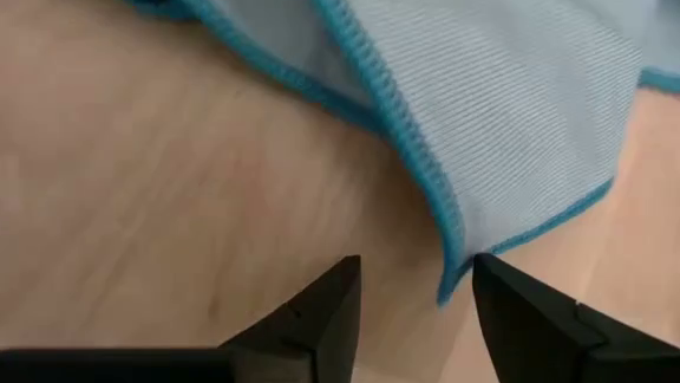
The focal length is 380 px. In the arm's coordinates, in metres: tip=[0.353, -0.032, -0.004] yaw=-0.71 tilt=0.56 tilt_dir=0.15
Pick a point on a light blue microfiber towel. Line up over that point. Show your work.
Light blue microfiber towel: pixel (489, 76)
Spot straight below the gripper: (403, 265)
Error right in the picture ~ 0.018 m
Error up in the picture ~ 0.055 m
Picture right, in the arm's axes = (cos(yaw), sin(yaw)) = (cos(-0.71), sin(-0.71)) = (0.758, -0.652)
Picture up, in the arm's axes = (-sin(yaw), cos(yaw)) = (0.652, 0.758)
Move = error right * picture right + error up * picture up = 0.018 * (0.758, -0.652) + 0.055 * (0.652, 0.758) = (0.050, 0.030) m
New position = tip + move = (0.353, -0.032) + (0.050, 0.030) = (0.403, -0.002) m
Distance to move = sqrt(0.050**2 + 0.030**2) = 0.058 m
Lined up to begin with (within 0.02 m)? 0.058 >= 0.02, so no
